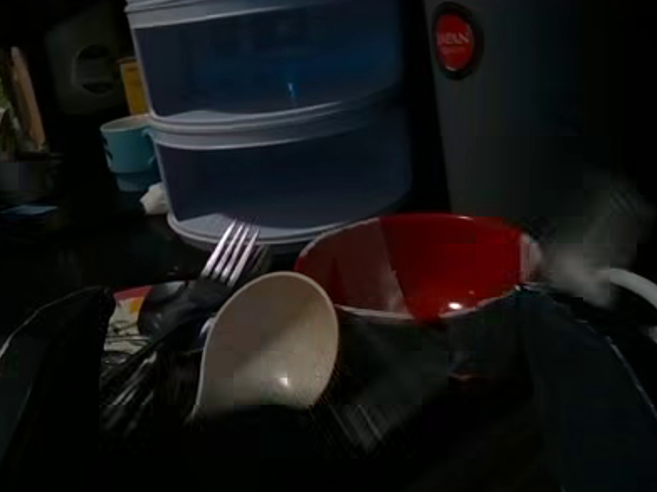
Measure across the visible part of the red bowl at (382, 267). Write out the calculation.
Actual size ~ 12.4 cm
Opposite edges: (296, 267), (535, 267)
Apparent size = 535 - 296 = 239 px
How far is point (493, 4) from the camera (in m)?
0.40
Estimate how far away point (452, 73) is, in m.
0.43
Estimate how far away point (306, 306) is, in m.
0.32
